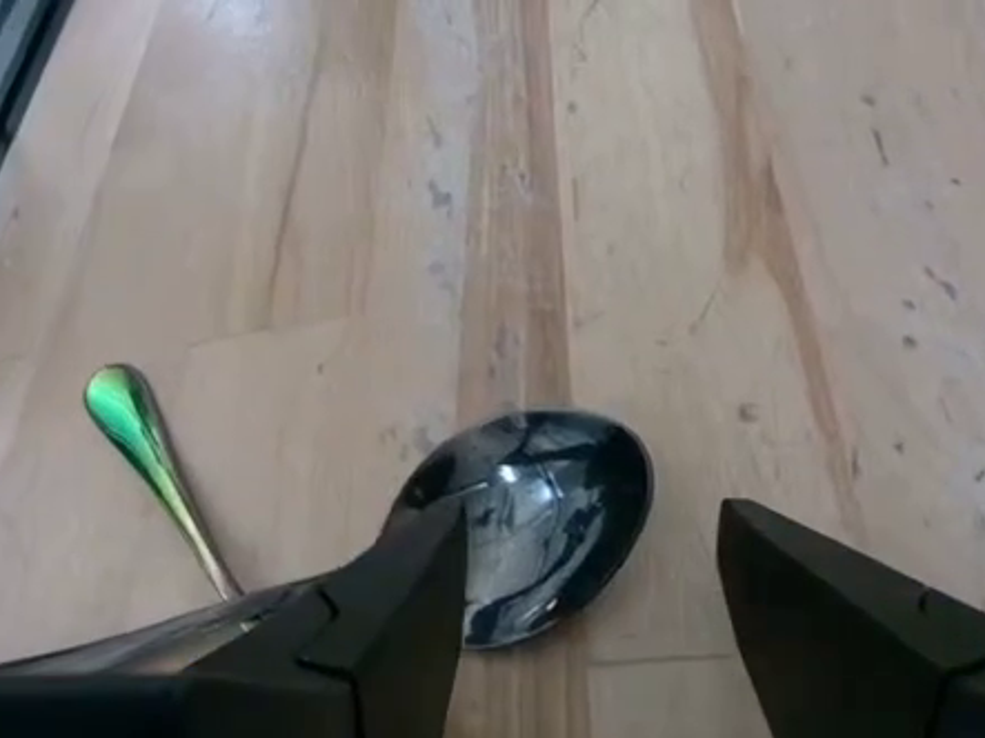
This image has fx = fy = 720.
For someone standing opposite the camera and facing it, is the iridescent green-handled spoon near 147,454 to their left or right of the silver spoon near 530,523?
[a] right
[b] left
[a] right
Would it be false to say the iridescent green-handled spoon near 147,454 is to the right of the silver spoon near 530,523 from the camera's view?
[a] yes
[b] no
[a] yes
